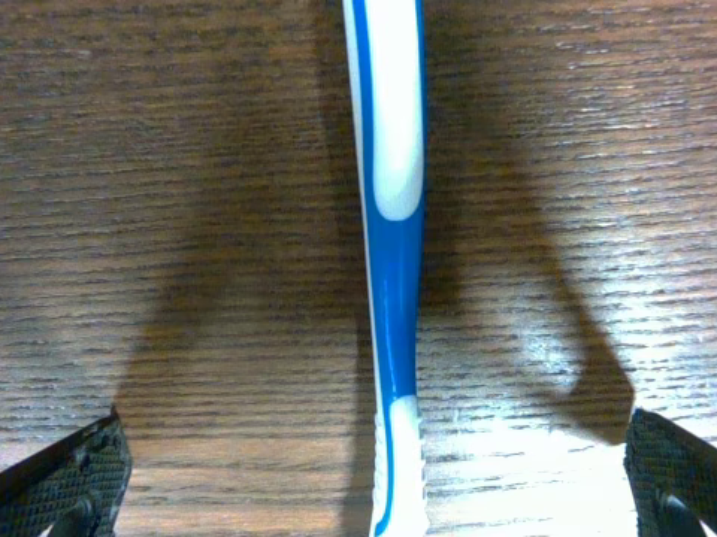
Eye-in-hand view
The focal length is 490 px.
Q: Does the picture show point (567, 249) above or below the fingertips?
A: above
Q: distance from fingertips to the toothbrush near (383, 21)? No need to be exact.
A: 3 inches
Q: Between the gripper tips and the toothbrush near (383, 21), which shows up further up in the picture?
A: the toothbrush near (383, 21)
